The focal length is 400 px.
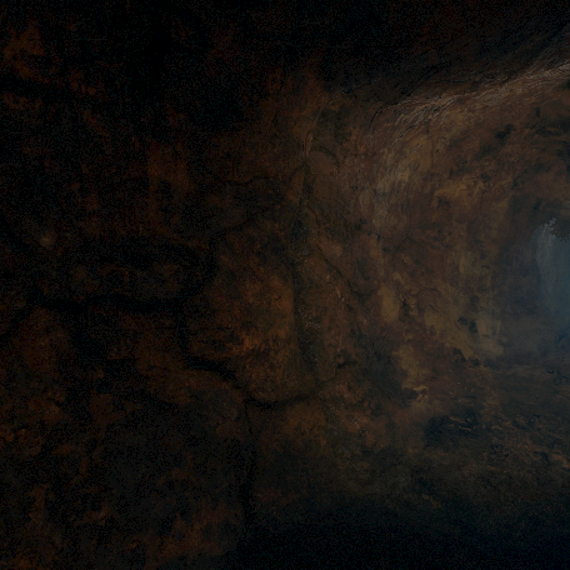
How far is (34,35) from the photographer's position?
8.51 ft

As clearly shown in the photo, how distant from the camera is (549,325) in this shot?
12.3 metres

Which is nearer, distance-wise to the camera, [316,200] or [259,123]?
[259,123]

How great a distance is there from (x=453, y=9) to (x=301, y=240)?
9.85ft

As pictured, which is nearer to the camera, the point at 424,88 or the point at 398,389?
the point at 424,88

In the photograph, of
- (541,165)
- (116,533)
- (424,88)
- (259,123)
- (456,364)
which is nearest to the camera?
(116,533)

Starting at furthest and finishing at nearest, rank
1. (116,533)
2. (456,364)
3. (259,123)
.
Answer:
(456,364) > (259,123) > (116,533)

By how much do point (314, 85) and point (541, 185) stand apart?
691cm

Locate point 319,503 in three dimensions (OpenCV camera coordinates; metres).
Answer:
(0.34, 2.15, 3.92)

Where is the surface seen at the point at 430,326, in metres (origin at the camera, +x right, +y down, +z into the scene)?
(2.67, 0.77, 7.36)

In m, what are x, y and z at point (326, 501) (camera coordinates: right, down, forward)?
(0.42, 2.17, 3.97)

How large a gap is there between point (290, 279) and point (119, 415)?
2.51 m

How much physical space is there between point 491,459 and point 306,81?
4.80 m

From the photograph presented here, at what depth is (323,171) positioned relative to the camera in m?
5.22

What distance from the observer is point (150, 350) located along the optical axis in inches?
135

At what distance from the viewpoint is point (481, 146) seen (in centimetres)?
702

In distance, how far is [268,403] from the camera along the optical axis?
14.1 feet

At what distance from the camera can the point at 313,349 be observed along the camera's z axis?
5424 millimetres

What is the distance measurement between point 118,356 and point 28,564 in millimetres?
1443

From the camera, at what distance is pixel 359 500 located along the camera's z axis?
4148 millimetres

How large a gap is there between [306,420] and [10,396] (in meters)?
2.88

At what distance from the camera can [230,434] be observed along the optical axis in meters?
3.98
